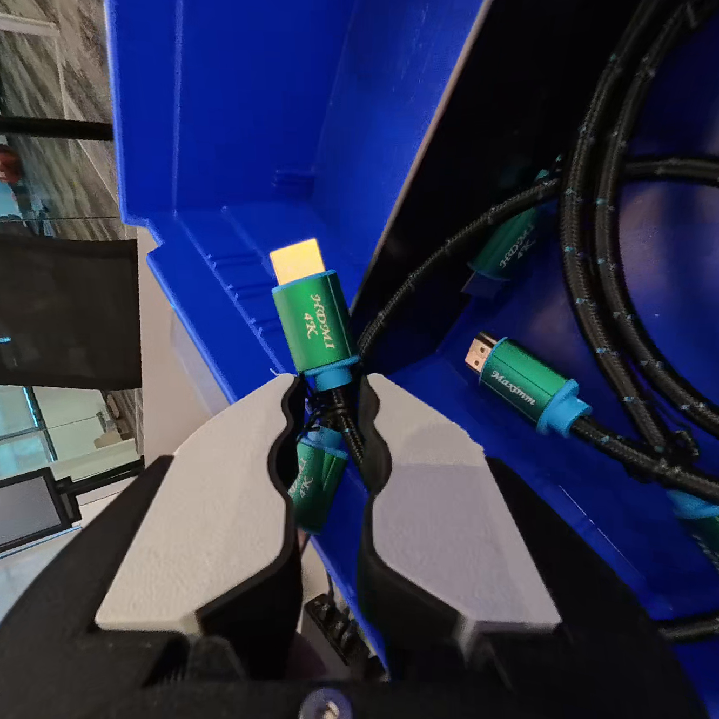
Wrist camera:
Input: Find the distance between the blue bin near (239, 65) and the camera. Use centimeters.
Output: 20.8 cm
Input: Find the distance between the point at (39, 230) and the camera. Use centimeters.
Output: 463.0 cm
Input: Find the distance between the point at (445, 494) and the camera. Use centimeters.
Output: 8.2 cm
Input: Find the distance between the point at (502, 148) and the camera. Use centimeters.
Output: 12.4 cm
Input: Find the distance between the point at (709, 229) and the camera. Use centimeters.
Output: 13.6 cm
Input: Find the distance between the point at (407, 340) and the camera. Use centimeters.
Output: 17.6 cm
